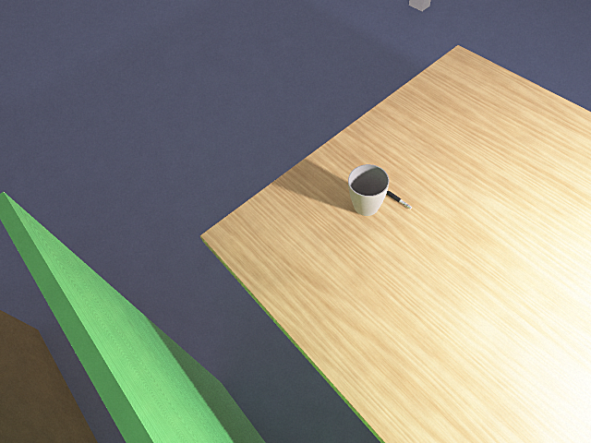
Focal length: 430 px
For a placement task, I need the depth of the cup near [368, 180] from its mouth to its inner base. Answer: Roughly 8.7 centimeters
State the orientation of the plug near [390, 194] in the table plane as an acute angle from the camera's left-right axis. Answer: Roughly 45°
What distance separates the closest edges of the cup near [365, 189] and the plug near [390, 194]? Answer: Roughly 2.3 centimeters
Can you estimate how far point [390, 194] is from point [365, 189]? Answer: Roughly 5.5 centimeters
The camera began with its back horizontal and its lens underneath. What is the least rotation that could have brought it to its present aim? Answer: Roughly 33°
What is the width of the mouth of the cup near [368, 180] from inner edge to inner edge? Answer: Roughly 7.7 centimeters
